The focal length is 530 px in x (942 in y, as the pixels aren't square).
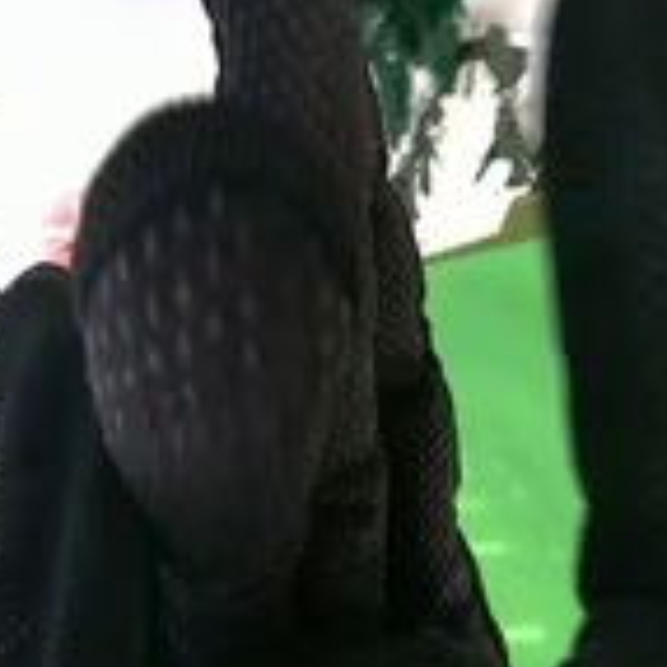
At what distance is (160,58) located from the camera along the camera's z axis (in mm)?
133

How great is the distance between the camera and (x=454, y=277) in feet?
4.253

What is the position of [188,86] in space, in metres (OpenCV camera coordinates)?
(-0.041, -0.040, 0.147)

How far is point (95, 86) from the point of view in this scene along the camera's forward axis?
13.6 centimetres

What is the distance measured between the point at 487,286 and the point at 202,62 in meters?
1.213

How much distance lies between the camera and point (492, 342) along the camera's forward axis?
4.225 ft

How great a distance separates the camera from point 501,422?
1.286 m

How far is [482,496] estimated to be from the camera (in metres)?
1.286

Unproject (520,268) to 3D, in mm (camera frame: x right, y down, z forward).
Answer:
(427, -85, 1282)

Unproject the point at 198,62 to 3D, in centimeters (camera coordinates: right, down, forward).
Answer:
(-3.7, -4.1, 13.9)

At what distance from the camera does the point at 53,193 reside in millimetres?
181

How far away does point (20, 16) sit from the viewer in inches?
4.34

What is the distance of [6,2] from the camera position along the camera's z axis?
4.19 inches
